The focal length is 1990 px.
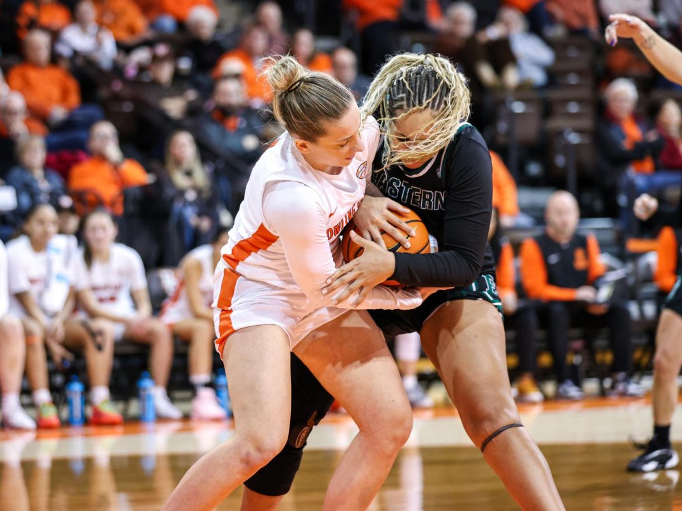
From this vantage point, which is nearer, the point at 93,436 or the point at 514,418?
the point at 514,418

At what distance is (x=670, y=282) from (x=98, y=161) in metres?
4.82

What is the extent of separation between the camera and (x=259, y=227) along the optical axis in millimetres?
5785

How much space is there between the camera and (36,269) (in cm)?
1420

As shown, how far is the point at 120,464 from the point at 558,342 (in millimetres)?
6097

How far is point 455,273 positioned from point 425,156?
426 mm

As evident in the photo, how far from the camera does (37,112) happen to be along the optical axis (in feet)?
58.9

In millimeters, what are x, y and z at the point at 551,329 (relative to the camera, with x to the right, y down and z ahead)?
(1630, 570, 15406)

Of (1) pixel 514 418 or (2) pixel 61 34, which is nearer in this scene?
(1) pixel 514 418

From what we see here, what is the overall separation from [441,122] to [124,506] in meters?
2.42

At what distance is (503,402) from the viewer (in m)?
5.82

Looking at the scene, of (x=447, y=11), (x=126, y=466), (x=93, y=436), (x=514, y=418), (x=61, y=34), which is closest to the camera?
(x=514, y=418)

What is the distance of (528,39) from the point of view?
898 inches

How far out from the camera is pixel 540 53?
894 inches

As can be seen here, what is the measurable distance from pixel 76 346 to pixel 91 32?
672cm

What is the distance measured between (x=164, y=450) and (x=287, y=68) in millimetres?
5376

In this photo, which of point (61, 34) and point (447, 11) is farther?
point (447, 11)

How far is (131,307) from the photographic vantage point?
48.6ft

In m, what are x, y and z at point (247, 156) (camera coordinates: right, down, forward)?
(-0.86, -0.91, 18.44)

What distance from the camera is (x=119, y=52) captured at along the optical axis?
2033 cm

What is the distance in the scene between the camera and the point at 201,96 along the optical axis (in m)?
19.3

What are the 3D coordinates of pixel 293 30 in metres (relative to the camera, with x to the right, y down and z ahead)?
(-0.58, -2.70, 23.95)

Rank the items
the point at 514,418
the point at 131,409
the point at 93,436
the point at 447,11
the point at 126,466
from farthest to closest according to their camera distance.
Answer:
the point at 447,11
the point at 131,409
the point at 93,436
the point at 126,466
the point at 514,418
